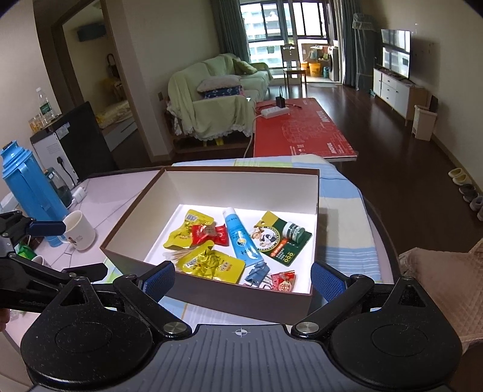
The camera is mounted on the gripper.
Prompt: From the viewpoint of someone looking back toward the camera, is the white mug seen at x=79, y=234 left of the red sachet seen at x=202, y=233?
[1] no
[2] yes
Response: 1

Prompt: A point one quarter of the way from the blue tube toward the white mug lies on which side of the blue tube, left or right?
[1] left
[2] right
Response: 1

